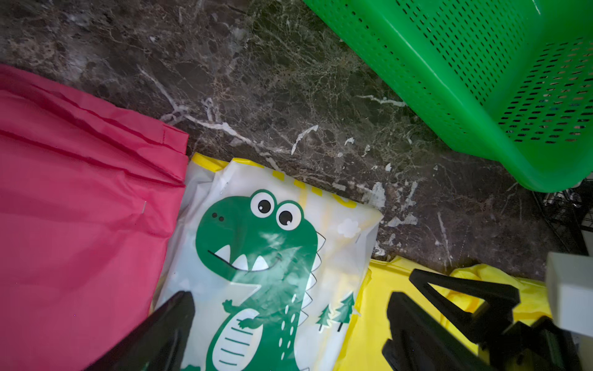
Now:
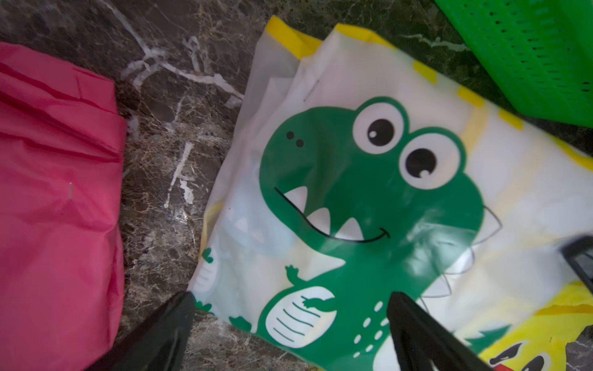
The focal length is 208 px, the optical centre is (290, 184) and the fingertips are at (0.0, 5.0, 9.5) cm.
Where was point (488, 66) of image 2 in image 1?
[421, 116]
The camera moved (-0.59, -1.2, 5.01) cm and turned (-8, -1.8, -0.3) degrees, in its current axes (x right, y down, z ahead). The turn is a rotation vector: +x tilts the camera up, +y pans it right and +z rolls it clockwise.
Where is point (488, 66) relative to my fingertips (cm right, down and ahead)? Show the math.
Same point in image 1: (421, 116)
Lens distortion: small
Without the rotation = (421, 116) rotated by (8, 1.8, 0.3) degrees = (439, 81)
Parallax in x = 439 - 488 = -49 px
Pixels from centre = 439 - 290 = 149 px
Depth = (focal length × move right - pixels from centre × move ahead) / parallax = (208 × (-0.59) - 149 × 5.01) / (-49) = (-122.72 - 746.49) / (-49) = -869.21 / (-49) = 17.7 cm
Right of the camera ≈ 16.9 cm
Down from the camera ≈ -9.5 cm
From the fingertips = (right, down, depth) - fingertips = (16.9, -9.5, 17.7) - (0.0, 5.0, 9.5) = (16.9, -14.5, 8.2) cm
Is that point where the fingertips would close? no
